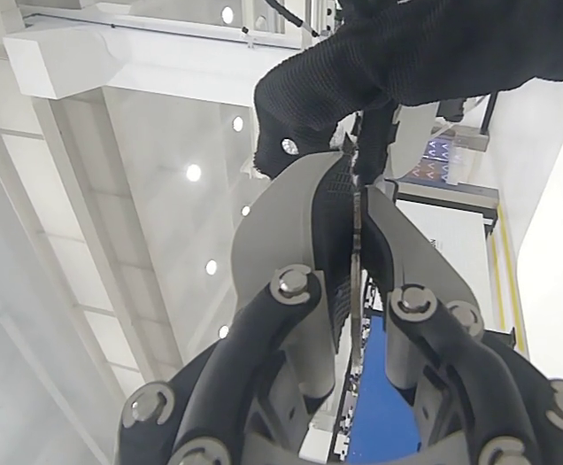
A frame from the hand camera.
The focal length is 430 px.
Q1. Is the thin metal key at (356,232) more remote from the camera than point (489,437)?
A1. yes

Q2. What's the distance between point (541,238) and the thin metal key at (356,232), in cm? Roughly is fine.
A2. 67 cm

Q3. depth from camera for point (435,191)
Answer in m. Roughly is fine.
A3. 3.73 m

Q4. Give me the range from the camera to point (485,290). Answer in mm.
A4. 3270 mm

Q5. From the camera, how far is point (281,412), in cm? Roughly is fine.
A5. 9 cm

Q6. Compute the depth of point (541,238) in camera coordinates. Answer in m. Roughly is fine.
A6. 0.65 m

